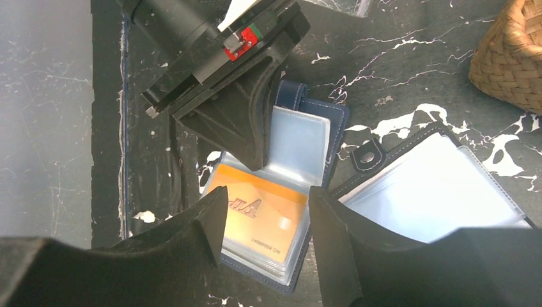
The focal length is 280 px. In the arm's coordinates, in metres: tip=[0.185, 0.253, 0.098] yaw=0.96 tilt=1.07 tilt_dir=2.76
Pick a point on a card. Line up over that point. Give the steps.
Card: pixel (266, 204)
Going straight down, the gripper lands at: (302, 193)
Gap right in the picture ≈ -0.029 m
Gap up in the picture ≈ -0.008 m
Picture right, in the arm's axes = (cos(yaw), sin(yaw)) = (cos(0.96), sin(0.96)) = (0.574, 0.819)
Picture up, in the arm's axes = (-sin(yaw), cos(yaw)) = (-0.819, 0.574)
Move = gap right × picture right + gap up × picture up = -0.029 × (0.574, 0.819) + (-0.008) × (-0.819, 0.574) = (-0.010, -0.028) m
New position = tip + move = (0.185, 0.253) + (-0.010, -0.028) = (0.175, 0.225) m
Length of the move = √((-0.010)² + (-0.028)²) = 0.030 m
Lined up before the move (within 0.02 m)? 0.030 ≥ 0.02, so no
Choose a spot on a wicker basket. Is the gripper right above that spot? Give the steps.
Wicker basket: pixel (505, 73)
Going straight down, the gripper lands at: (302, 193)
Gap right in the picture ≈ 0.126 m
Gap up in the picture ≈ 0.065 m
Picture right, in the arm's axes = (cos(yaw), sin(yaw)) = (cos(0.96), sin(0.96)) = (0.574, 0.819)
Picture up, in the arm's axes = (-sin(yaw), cos(yaw)) = (-0.819, 0.574)
Move = gap right × picture right + gap up × picture up = 0.126 × (0.574, 0.819) + 0.065 × (-0.819, 0.574) = (0.019, 0.141) m
New position = tip + move = (0.185, 0.253) + (0.019, 0.141) = (0.204, 0.394) m
Length of the move = √(0.019² + 0.141²) = 0.142 m
Lined up (within 0.02 m)? 0.142 ≥ 0.02, so no
